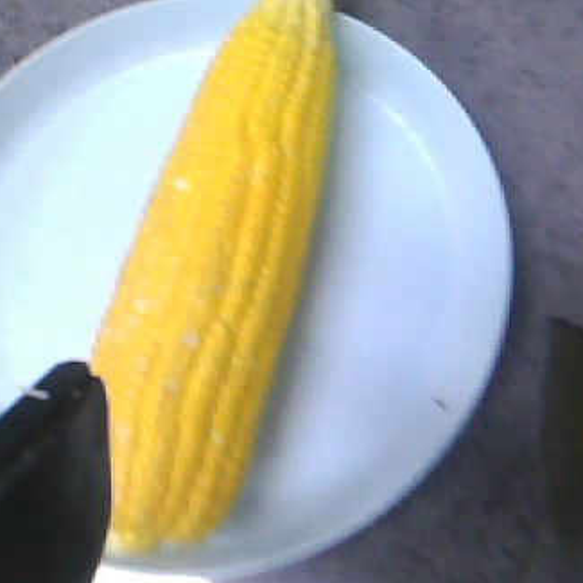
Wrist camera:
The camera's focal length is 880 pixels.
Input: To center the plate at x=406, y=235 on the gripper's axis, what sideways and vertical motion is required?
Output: 0.03 m right and 0.04 m down.
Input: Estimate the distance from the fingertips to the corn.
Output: About 0.12 m.
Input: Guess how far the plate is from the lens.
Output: About 0.28 m.
